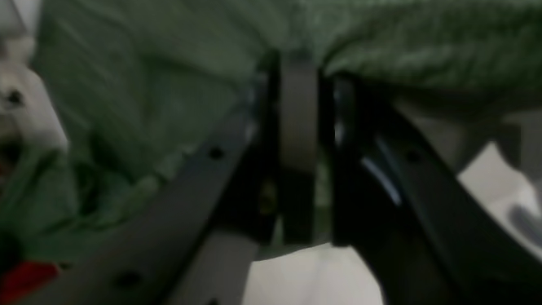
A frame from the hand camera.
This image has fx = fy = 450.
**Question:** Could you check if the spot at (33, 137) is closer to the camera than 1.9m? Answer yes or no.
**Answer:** yes

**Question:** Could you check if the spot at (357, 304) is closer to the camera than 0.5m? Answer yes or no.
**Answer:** yes

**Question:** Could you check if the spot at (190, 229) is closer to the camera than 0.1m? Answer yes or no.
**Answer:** yes

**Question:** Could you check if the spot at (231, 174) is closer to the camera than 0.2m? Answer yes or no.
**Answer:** yes

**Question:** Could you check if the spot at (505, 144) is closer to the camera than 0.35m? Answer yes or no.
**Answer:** yes

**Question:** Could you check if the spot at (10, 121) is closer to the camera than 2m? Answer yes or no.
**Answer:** yes

